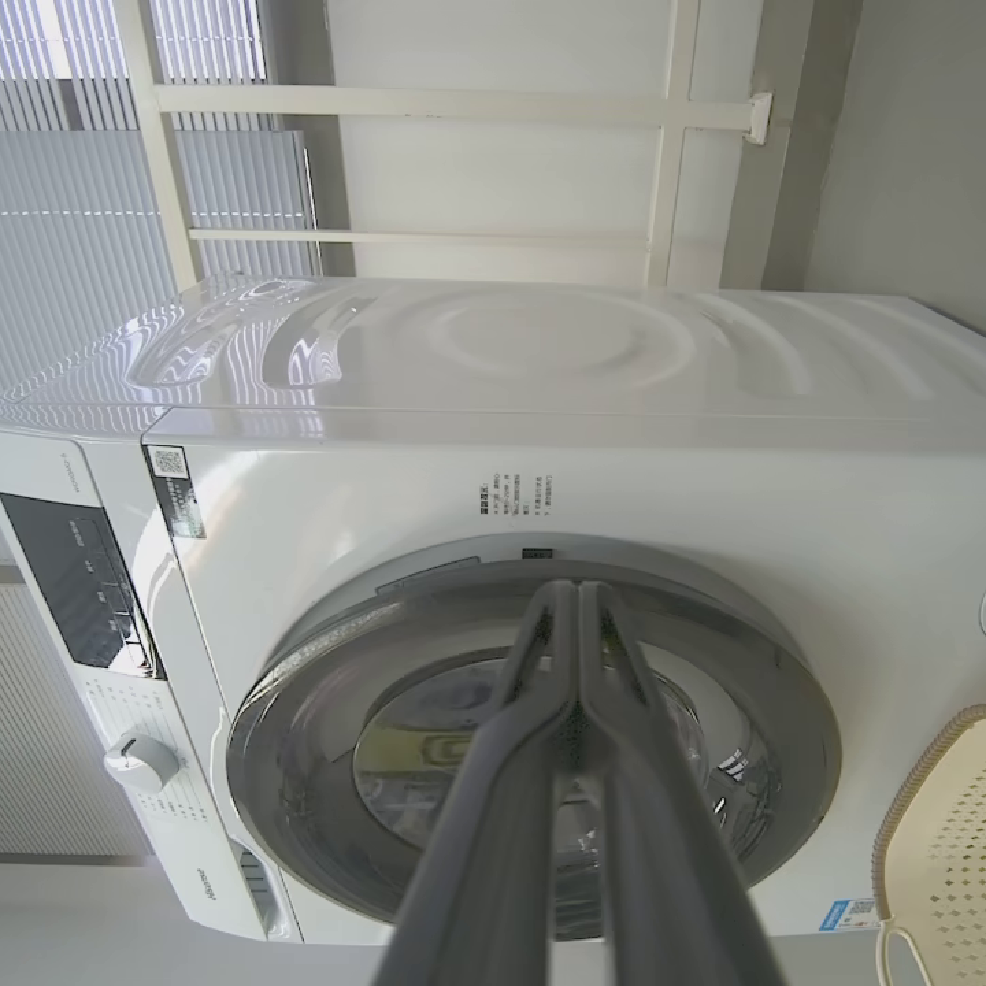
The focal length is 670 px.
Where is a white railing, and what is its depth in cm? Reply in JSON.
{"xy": [663, 111], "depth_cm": 98.0}
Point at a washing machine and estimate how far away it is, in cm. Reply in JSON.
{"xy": [299, 481], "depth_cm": 38.7}
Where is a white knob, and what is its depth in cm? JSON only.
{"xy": [140, 762], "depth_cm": 50.8}
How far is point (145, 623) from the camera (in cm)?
44.5
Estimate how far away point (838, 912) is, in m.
0.66
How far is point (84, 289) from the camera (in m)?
1.13
